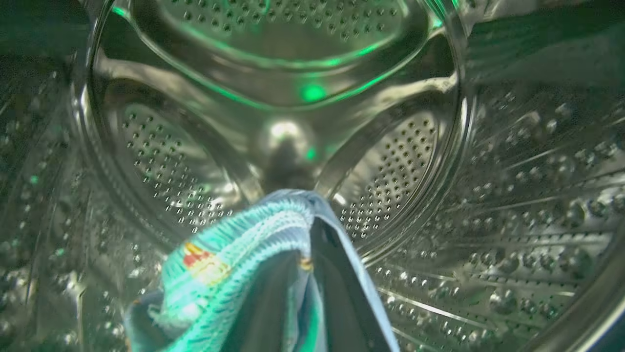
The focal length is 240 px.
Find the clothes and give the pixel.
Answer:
(229, 259)

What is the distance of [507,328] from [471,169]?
7.30 inches

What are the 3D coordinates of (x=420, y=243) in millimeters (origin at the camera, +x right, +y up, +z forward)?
(165, -110, 364)

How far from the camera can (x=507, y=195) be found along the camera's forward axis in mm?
273

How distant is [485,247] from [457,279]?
0.171 ft

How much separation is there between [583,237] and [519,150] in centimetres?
10.4

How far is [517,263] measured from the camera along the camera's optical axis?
0.24 meters

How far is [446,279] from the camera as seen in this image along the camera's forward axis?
0.31 meters

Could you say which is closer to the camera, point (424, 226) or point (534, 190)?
point (534, 190)

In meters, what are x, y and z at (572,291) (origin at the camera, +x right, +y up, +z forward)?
(0.223, -0.103, 0.193)

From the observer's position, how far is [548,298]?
20.9 cm

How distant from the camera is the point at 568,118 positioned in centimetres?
22.0

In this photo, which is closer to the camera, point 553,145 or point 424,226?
point 553,145

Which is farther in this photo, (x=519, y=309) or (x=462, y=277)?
(x=462, y=277)

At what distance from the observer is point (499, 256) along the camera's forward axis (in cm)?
26.4

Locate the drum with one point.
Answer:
(401, 147)

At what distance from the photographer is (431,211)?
0.37 metres

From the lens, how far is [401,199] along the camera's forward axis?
0.37 meters

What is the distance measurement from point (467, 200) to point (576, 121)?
0.475 feet
